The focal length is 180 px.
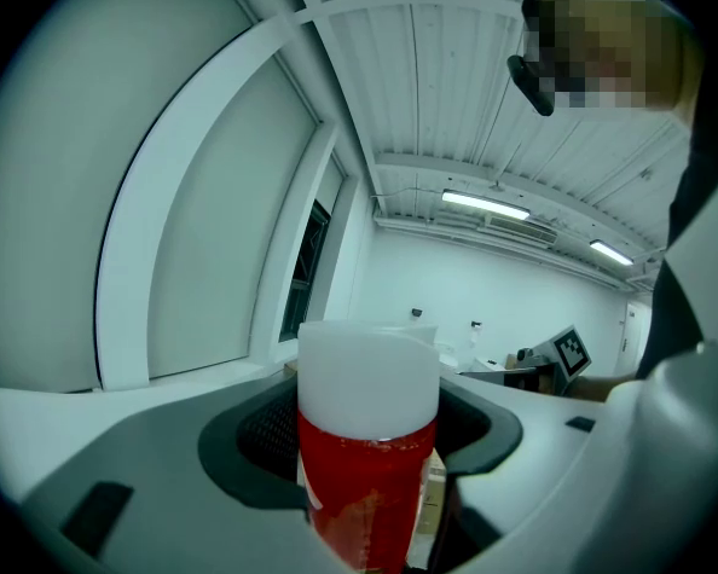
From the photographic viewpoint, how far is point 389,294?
3346 mm

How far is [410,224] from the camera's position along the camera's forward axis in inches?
118.47

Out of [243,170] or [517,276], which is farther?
[517,276]

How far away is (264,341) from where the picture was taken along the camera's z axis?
1261mm

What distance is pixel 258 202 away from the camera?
109.5 cm

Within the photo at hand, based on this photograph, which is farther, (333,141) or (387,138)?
(387,138)

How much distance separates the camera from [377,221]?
320.5 cm

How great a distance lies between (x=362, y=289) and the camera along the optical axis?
3422mm

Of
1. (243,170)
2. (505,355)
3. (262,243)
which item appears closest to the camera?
(243,170)

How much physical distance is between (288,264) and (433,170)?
1.88 m

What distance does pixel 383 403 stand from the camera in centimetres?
5.8

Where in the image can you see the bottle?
(366, 480)

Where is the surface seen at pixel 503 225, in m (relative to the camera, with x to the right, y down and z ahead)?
(2.249, -0.959, 2.326)

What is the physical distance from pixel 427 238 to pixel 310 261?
229.9 cm

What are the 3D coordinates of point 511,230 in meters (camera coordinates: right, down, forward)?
(2.381, -0.883, 2.284)

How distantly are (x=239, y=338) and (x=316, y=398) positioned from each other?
1.46m

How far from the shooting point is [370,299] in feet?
11.14

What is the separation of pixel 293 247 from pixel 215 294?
0.61 m
